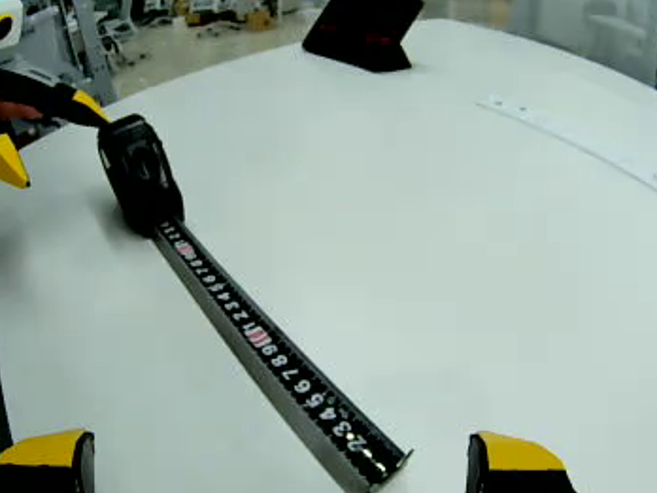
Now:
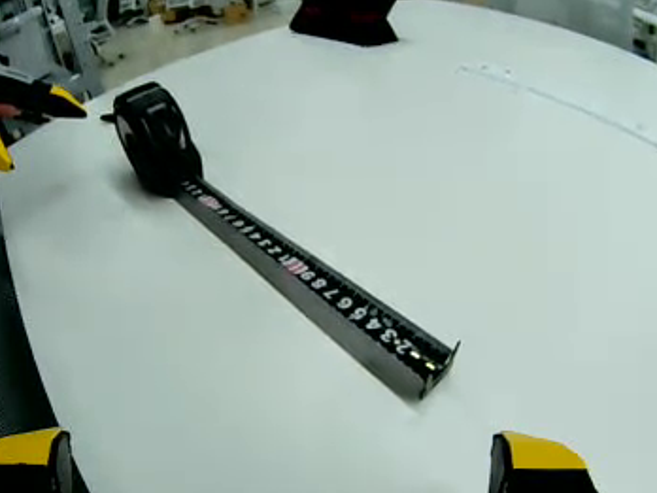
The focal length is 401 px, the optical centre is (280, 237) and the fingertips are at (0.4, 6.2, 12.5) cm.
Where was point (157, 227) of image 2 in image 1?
[133, 268]
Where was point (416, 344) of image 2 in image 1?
[369, 442]
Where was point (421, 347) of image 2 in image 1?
[374, 445]
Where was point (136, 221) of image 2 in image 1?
[114, 259]
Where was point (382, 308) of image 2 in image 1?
[340, 398]
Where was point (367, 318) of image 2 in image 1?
[322, 406]
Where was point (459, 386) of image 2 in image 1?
[409, 489]
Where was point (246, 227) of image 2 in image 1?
[216, 284]
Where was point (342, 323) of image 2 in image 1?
[296, 409]
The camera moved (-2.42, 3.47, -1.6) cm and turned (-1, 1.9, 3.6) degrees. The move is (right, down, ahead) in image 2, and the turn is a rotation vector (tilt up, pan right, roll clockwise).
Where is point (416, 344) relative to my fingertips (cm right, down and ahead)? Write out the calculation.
Same point in image 1: (369, 442)
Lens distortion: too large to triangulate
Estimated depth ≈ 17.5 cm
Right of the camera ≈ 6.4 cm
Down from the camera ≈ 5.0 cm
From the fingertips = (right, down, depth) - fingertips = (6.4, 5.0, 17.5) - (0.4, 6.2, 12.5) = (6.0, -1.2, 5.0) cm
Between the fingers? no
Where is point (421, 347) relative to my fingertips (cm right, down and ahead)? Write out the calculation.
Same point in image 1: (374, 445)
Lens distortion: too large to triangulate
Estimated depth ≈ 17.3 cm
Right of the camera ≈ 6.6 cm
Down from the camera ≈ 5.1 cm
From the fingertips = (right, down, depth) - fingertips = (6.6, 5.1, 17.3) - (0.4, 6.2, 12.5) = (6.2, -1.1, 4.8) cm
Between the fingers? no
